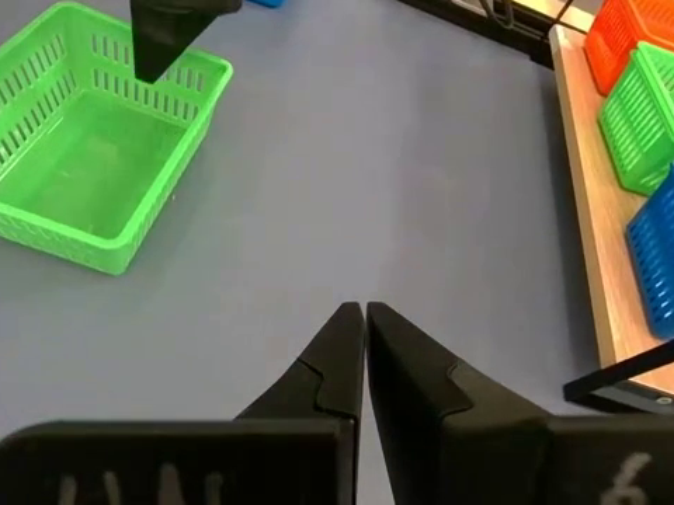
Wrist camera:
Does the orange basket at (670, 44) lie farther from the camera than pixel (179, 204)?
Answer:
Yes.
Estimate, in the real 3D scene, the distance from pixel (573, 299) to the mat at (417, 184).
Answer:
Approx. 14.1 centimetres.
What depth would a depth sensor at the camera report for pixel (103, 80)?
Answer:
Approx. 30.1 centimetres.
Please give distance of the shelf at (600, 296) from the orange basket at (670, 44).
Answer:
Approx. 22.5 centimetres.
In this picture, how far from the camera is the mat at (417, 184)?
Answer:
Approx. 35.5 centimetres.
